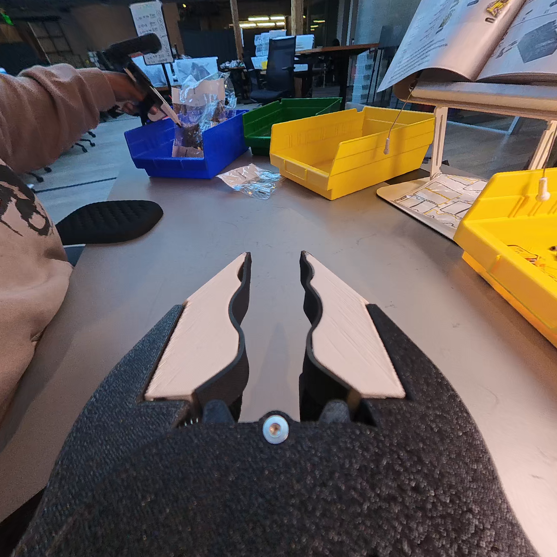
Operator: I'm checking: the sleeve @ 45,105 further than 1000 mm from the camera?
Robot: no
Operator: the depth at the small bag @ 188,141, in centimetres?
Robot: roughly 65.4 cm
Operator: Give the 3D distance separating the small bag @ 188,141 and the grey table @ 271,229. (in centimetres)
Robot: roughly 46.8 cm
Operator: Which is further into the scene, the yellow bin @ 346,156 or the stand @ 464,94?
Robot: the yellow bin
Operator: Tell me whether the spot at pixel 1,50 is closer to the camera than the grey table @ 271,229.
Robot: no
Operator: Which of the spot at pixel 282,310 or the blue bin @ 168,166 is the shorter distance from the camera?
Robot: the spot at pixel 282,310
